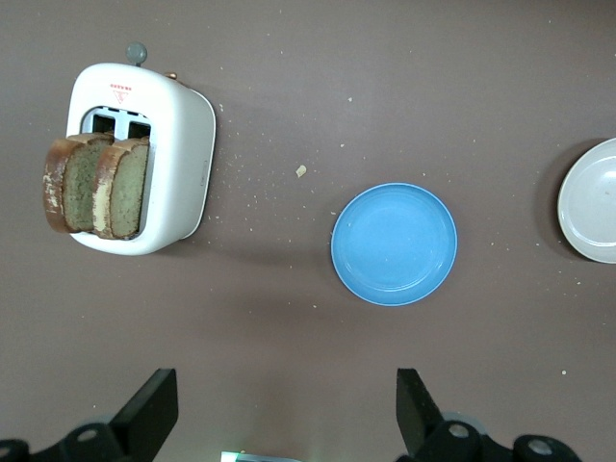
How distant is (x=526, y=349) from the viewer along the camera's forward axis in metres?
0.64

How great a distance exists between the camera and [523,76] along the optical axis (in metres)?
0.56

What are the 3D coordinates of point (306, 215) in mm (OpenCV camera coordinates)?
(-7, -32, 604)

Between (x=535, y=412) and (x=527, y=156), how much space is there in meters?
0.46

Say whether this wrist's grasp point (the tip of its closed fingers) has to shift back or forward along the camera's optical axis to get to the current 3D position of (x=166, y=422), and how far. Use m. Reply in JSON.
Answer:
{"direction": "back", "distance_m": 0.023}

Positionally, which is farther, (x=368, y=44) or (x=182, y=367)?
(x=182, y=367)

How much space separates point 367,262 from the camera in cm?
61.2

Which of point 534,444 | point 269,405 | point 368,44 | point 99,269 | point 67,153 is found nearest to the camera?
point 534,444

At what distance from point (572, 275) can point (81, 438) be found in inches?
28.26

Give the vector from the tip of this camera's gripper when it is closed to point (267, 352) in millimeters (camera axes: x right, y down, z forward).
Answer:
(-67, 143, 485)

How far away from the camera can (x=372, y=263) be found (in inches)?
24.13

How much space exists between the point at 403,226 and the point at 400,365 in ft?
0.81

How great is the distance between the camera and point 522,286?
24.48 inches

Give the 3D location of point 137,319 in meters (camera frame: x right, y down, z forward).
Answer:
(-0.300, 0.145, 0.640)

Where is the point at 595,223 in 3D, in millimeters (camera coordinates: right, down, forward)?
(453, -18, 589)

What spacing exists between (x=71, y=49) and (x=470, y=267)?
71.2cm

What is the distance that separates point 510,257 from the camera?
0.61 m

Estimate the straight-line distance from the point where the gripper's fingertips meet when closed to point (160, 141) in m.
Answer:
0.35

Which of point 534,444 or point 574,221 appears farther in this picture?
point 574,221

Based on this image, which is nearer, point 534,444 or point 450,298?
point 534,444

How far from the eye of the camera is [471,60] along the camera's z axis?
55.7 centimetres

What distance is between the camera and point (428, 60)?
1.830 ft

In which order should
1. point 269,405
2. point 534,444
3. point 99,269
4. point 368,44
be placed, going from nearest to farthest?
point 534,444
point 368,44
point 99,269
point 269,405

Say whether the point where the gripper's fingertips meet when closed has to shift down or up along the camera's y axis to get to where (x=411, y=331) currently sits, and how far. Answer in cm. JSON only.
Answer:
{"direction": "down", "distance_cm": 10.3}

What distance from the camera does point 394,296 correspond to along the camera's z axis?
61.3 centimetres

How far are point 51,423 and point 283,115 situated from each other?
0.69 m

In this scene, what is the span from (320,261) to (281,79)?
0.29 metres
